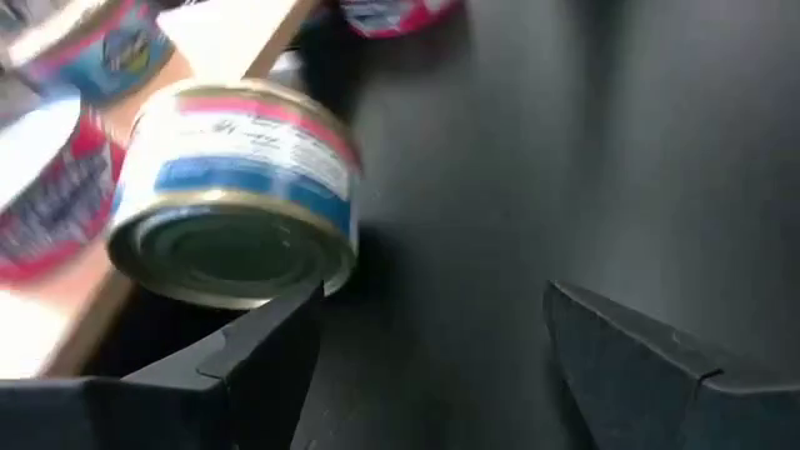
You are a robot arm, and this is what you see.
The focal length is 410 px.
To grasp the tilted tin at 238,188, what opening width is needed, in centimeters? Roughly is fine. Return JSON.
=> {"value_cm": 7}
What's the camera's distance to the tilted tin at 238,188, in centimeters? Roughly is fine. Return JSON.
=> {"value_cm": 11}
